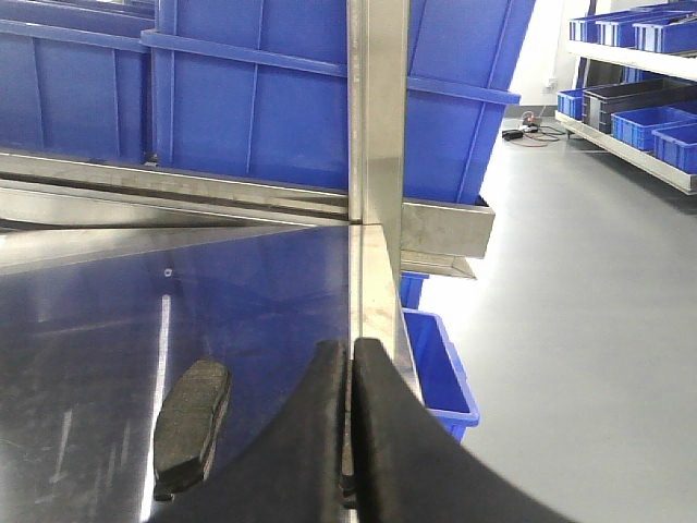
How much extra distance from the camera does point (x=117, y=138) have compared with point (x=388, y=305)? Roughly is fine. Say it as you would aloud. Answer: twenty-six centimetres
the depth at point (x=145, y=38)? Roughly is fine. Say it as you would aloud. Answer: sixty-four centimetres
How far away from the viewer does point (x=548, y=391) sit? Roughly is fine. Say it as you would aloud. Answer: one hundred fifty-eight centimetres
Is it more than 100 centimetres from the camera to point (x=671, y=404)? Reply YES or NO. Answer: YES
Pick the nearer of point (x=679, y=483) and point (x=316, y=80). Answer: point (x=316, y=80)
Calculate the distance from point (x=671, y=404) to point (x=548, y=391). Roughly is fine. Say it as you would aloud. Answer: thirty-three centimetres
